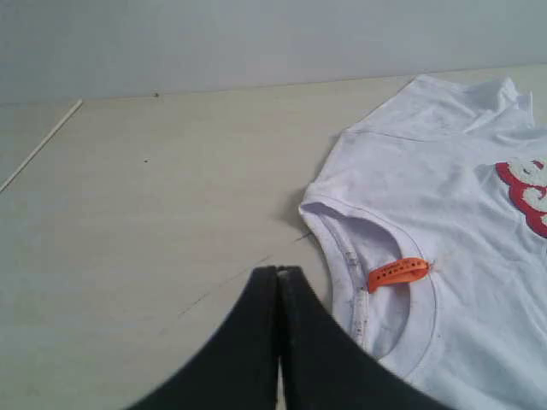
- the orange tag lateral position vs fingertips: 10.3 cm to the right
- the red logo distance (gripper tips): 38.4 cm
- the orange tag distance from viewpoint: 32.3 cm
